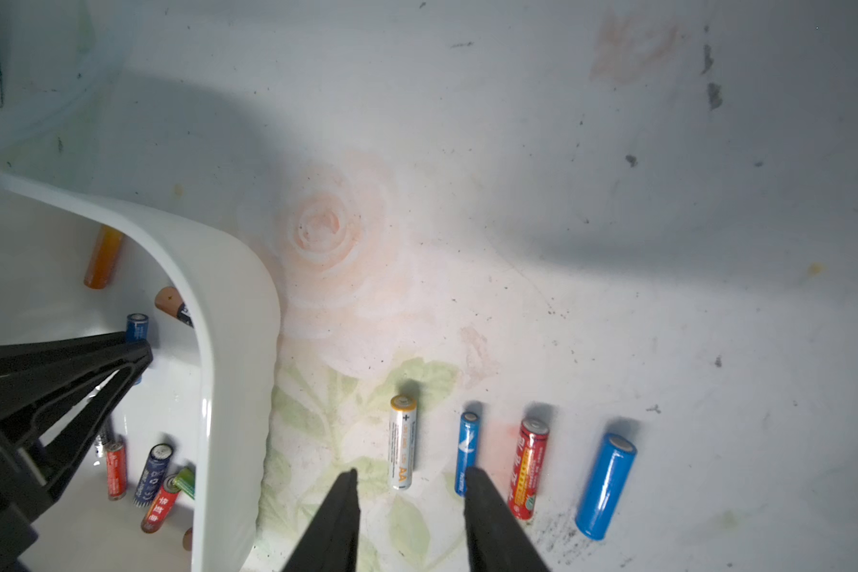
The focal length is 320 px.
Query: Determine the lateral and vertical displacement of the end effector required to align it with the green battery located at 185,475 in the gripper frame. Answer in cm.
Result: Left by 15 centimetres, down by 11 centimetres.
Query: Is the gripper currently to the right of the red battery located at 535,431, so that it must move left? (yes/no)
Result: No.
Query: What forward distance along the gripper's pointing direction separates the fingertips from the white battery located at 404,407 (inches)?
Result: 3 inches.
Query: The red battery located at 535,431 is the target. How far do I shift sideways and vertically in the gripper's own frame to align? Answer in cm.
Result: Right by 7 centimetres, down by 4 centimetres.
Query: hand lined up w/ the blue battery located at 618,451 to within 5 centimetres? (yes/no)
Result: No.
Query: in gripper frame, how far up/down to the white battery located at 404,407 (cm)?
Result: Down by 4 centimetres.
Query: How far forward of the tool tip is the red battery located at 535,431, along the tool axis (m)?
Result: 0.05 metres.
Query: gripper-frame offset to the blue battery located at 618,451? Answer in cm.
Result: Right by 10 centimetres, down by 4 centimetres, forward by 4 centimetres.
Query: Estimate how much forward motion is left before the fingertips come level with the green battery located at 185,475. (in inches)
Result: 3 inches.
